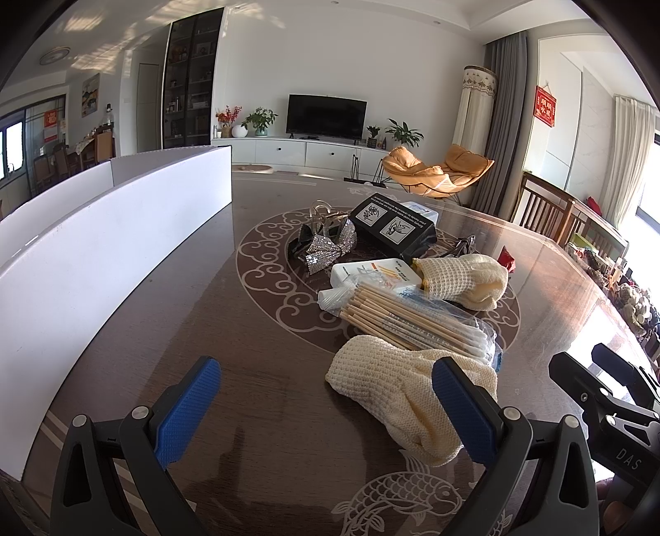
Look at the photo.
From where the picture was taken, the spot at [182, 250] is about 26.5 centimeters away.
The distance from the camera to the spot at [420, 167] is 182.3 centimeters.
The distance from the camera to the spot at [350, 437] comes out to 12.9 centimeters.
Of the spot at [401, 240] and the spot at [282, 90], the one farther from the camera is the spot at [282, 90].
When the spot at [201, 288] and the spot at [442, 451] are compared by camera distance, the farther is the spot at [201, 288].
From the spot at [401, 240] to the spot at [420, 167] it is 195.5 centimeters.
